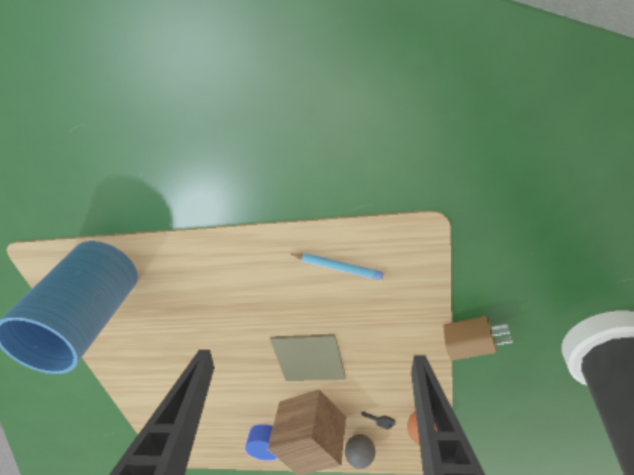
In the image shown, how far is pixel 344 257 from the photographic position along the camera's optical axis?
1.299 ft

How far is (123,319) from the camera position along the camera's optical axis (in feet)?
1.614

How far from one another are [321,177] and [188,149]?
112 mm

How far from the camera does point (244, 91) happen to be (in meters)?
0.323

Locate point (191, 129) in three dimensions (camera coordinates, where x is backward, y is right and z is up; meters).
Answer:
(-0.348, -0.100, 0.087)

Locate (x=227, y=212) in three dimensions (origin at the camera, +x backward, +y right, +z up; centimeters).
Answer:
(-38.9, -8.0, 2.3)

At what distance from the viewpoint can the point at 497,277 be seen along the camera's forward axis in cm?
38.7

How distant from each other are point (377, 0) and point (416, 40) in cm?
3.6

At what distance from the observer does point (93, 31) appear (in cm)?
31.5

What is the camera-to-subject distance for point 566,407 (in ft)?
1.565

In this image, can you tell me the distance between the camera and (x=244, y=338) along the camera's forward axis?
0.481m

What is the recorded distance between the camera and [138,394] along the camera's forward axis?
22.62 inches

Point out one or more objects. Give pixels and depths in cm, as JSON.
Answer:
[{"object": "key", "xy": [382, 421], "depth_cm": 53.0}, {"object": "mug", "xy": [67, 307], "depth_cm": 36.5}, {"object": "pen", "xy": [338, 265], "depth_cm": 39.2}, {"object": "charger", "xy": [474, 338], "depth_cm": 39.3}, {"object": "block", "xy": [307, 433], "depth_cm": 47.4}, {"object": "ball", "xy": [360, 451], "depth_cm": 52.8}]

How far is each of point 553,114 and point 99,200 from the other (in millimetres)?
386
